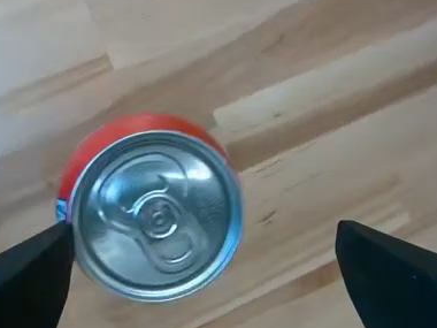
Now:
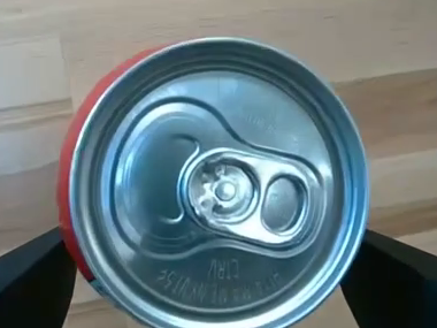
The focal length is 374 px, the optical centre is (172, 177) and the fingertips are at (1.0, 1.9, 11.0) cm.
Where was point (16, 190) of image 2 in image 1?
[81, 138]
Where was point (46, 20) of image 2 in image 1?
out of view
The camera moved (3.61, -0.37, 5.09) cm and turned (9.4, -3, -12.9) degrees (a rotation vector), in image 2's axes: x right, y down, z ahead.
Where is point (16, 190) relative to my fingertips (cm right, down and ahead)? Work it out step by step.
Same point in image 1: (81, 138)
Lens distortion: small
Without the rotation = (81, 138) rotated by (-9.4, 3, 12.9) degrees = (106, 182)
Shift in x = 106 − 16 = 90 px
Pixels from centre = 106 − 172 = -66 px
Depth = (focal length × move right − pixels from centre × move ahead) / shift = (374 × 3.61 − (-66) × 5.09) / 90 = (1350.14 − (-335.94)) / 90 = 1686.08 / 90 = 18.7 cm
Right of the camera = (x − centre x) × depth / focal length = (16 − 172) × 18.7 / 374 = -7.8 cm
Down from the camera = (y − centre y) × depth / focal length = (190 − 177) × 18.7 / 374 = 0.7 cm
From the fingertips = (right, down, depth) − fingertips = (-7.8, 0.7, 18.7) − (1.0, 1.9, 11.0) = (-8.8, -1.2, 7.7) cm
Between the fingers? no
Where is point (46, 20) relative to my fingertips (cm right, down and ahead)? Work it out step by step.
Same point in image 1: out of view, so can't triangulate
Depth ≈ 18.1 cm
Right of the camera = (x − centre x) × depth / focal length = (46 − 172) × 18.1 / 374 = -6.1 cm
Down from the camera = (y − centre y) × depth / focal length = (20 − 177) × 18.1 / 374 = -7.6 cm
From the fingertips = (right, down, depth) − fingertips = (-6.1, -7.6, 18.1) − (1.0, 1.9, 11.0) = (-7.1, -9.5, 7.1) cm
Between the fingers? no
